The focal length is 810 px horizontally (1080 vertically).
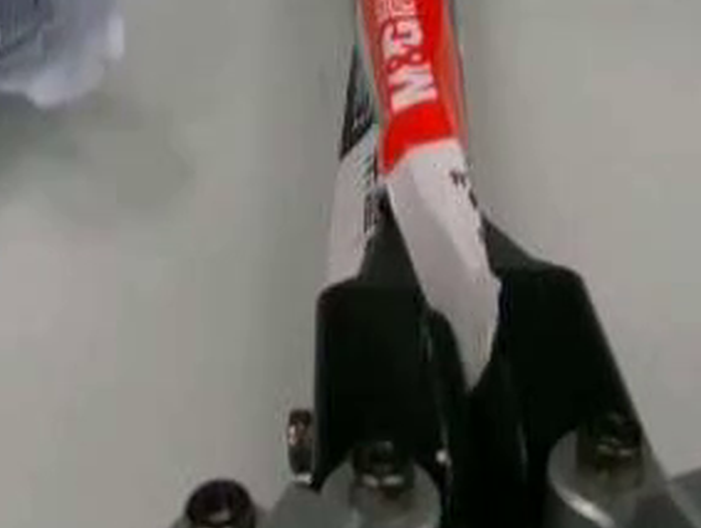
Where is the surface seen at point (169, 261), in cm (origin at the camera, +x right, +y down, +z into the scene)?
(-3.3, 0.0, 14.6)

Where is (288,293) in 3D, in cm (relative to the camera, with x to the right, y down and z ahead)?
(-1.1, 0.4, 14.1)

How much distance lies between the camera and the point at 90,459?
0.410 feet

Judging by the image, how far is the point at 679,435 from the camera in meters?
0.12

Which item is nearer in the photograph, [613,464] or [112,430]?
[613,464]

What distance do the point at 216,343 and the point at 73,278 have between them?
0.03 metres

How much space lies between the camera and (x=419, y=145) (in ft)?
0.41

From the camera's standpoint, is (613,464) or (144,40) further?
(144,40)

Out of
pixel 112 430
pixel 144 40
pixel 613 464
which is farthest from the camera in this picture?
pixel 144 40

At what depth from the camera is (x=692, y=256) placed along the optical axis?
140mm

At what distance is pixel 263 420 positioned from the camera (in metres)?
0.13

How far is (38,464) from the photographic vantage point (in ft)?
0.41

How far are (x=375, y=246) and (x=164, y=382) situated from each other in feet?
0.13

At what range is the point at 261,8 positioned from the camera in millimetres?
187

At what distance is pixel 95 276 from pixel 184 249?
0.64 inches

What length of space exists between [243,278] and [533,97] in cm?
6.7

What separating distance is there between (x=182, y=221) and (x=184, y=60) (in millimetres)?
39

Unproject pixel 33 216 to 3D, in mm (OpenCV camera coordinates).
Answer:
(-61, -7, 154)

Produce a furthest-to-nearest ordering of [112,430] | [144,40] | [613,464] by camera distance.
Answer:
[144,40]
[112,430]
[613,464]

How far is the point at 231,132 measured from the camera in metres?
0.16

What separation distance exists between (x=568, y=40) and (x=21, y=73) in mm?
114

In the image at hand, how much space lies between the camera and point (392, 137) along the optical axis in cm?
12.7
